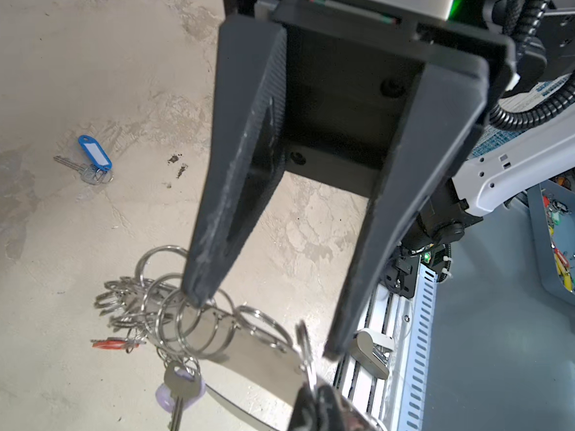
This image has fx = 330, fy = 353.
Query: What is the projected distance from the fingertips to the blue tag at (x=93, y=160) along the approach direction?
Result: 31.0 cm.
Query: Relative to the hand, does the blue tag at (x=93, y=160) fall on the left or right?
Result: Left.
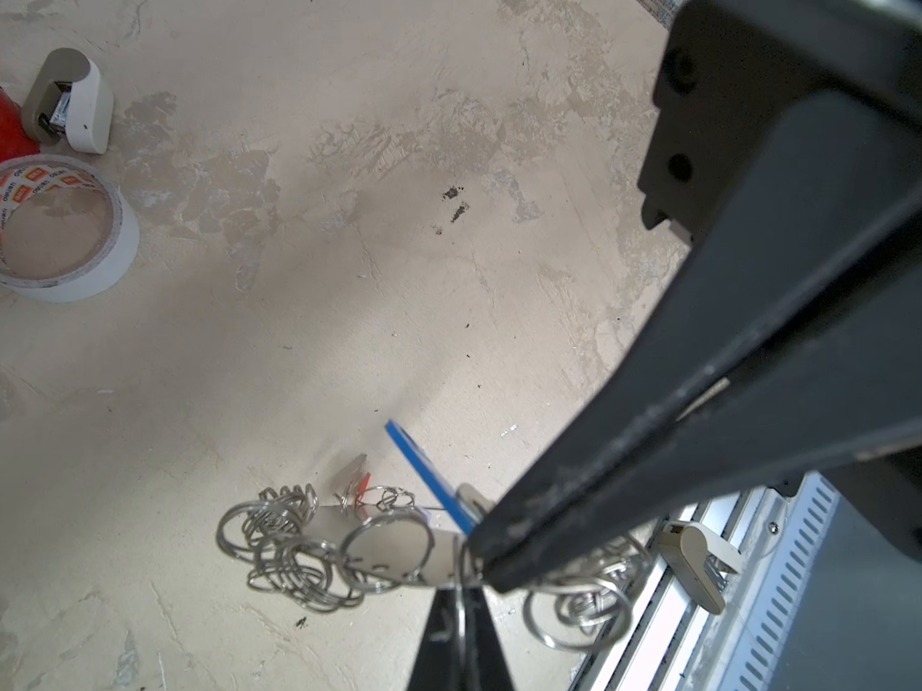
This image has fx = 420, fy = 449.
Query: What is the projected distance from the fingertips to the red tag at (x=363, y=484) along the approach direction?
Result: 17.4 cm.
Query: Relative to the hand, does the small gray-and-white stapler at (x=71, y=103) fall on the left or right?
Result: Left.
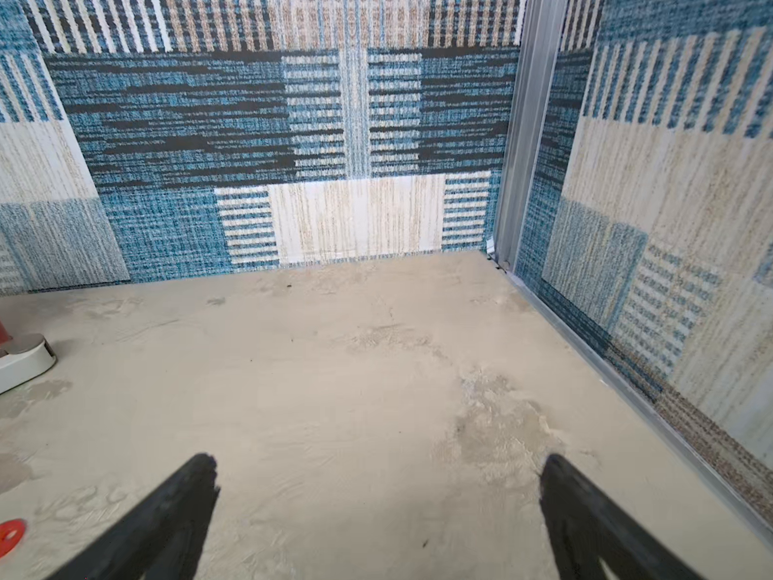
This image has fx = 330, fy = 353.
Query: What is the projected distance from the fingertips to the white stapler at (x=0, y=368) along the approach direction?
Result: 16.8 cm.
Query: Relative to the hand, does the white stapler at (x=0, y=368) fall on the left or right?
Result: Left.
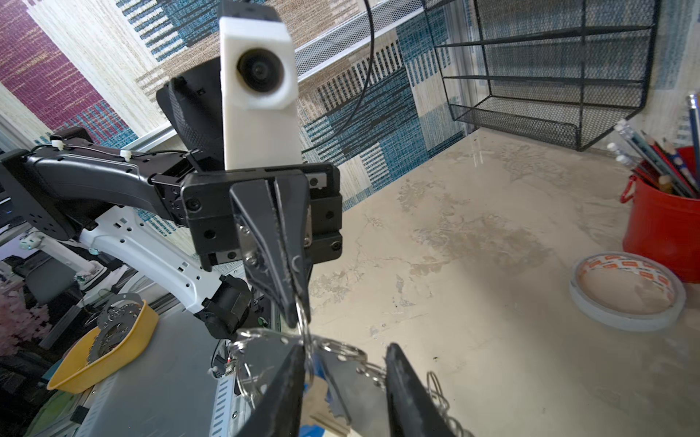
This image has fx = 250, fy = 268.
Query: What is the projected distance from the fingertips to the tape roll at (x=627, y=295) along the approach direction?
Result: 16.2 cm.
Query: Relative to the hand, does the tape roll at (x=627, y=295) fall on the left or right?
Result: Right.
